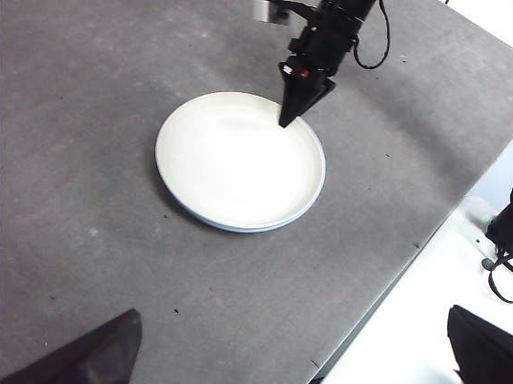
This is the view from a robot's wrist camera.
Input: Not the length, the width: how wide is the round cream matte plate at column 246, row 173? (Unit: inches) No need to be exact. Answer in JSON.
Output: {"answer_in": 9}
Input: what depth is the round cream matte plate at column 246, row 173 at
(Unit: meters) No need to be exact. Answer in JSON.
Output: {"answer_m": 0.55}
